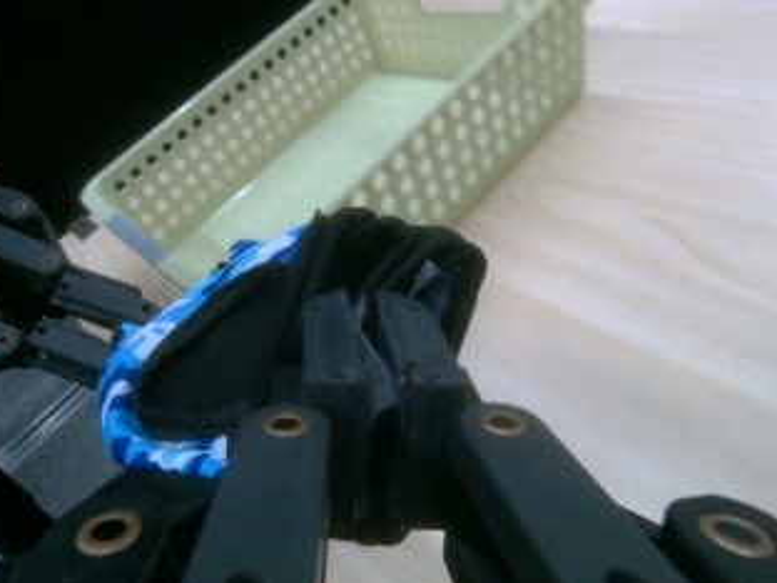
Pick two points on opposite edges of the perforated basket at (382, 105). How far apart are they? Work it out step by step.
Real span ≈ 33.4 cm
Edge pixels: (88, 182), (580, 65)
Span in the image = sqrt((580 - 88)^2 + (182 - 65)^2) = 506 px
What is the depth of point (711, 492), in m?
0.191
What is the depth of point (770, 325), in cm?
21.7
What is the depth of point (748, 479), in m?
0.188
